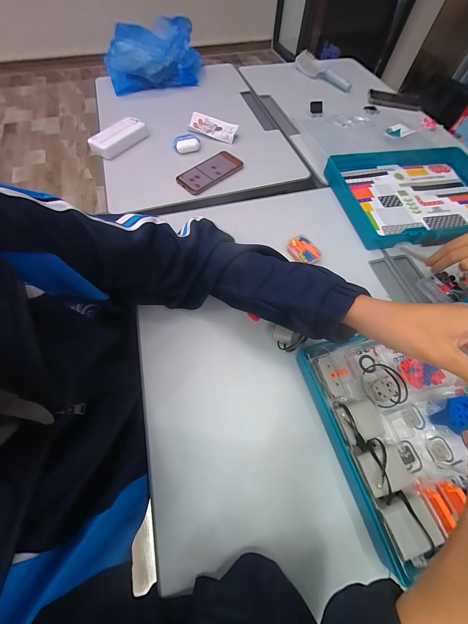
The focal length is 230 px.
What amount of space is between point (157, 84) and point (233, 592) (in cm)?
110.6

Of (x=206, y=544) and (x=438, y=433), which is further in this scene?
(x=438, y=433)

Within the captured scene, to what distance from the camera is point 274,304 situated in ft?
0.825

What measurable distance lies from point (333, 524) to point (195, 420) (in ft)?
0.691

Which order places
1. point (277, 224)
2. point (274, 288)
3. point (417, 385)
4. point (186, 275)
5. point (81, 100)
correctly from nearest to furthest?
1. point (274, 288)
2. point (186, 275)
3. point (417, 385)
4. point (277, 224)
5. point (81, 100)

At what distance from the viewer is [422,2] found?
3.811ft

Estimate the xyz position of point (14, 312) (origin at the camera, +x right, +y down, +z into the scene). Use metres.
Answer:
(-0.150, 0.001, 0.154)

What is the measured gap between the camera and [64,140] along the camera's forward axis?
4.990 feet

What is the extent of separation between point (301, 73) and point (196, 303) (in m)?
1.059

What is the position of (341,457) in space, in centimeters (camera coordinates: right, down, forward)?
(14.0, 18.9, 29.2)

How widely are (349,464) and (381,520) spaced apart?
54 mm

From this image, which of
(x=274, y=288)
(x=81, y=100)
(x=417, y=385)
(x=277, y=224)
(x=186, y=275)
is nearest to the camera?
(x=274, y=288)

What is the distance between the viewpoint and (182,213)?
1.650ft

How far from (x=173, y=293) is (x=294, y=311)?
169 millimetres

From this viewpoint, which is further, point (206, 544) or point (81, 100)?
point (81, 100)

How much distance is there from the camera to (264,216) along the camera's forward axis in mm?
510

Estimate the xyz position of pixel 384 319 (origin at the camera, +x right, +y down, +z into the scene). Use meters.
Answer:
(0.134, 0.006, 0.201)

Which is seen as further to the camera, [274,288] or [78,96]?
[78,96]

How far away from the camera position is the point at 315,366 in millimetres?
321

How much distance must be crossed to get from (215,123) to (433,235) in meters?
0.591

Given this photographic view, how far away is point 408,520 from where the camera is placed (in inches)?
9.61

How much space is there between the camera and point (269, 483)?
30.1cm

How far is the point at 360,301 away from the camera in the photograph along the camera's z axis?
0.700 ft
